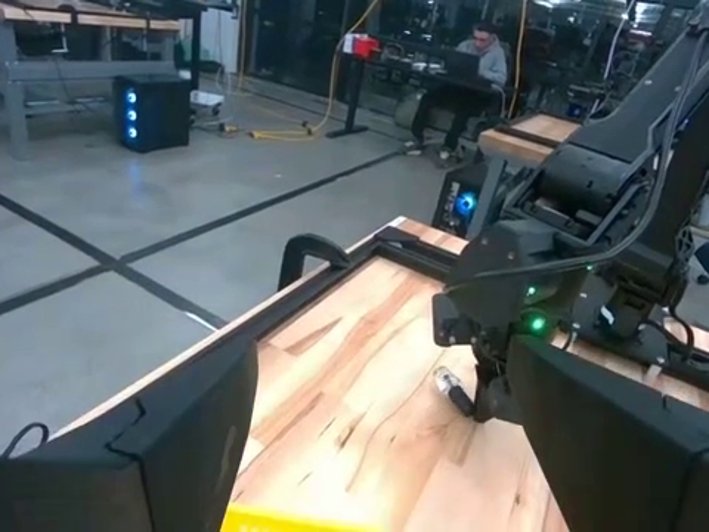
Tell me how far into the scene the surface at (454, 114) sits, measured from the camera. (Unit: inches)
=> About 159.6 inches.
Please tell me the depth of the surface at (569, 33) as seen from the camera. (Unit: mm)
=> The camera is 3622 millimetres from the surface at (569, 33).
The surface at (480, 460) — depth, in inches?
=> About 17.6 inches.
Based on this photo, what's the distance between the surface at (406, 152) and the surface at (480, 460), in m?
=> Looks like 4.408 metres.
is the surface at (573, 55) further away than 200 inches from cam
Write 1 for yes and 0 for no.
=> 0
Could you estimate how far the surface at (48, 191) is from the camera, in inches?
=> Looks like 105.5 inches.
